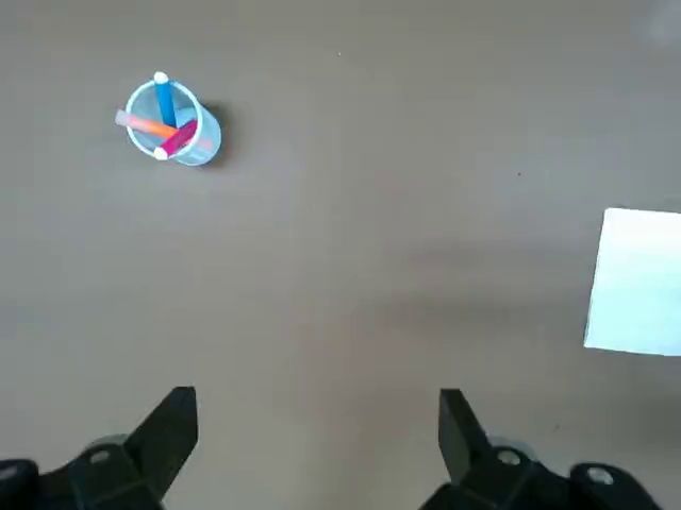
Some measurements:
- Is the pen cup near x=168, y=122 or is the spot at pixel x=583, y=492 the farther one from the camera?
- The pen cup near x=168, y=122.
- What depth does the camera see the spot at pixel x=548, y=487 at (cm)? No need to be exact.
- Roughly 9 cm.
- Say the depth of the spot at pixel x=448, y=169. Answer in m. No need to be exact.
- Roughly 0.59 m.
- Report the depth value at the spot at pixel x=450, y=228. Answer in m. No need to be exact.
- Roughly 0.60 m.
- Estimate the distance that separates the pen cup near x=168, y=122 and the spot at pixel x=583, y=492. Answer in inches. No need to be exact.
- Roughly 22 in.
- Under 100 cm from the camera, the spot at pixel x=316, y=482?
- Yes.
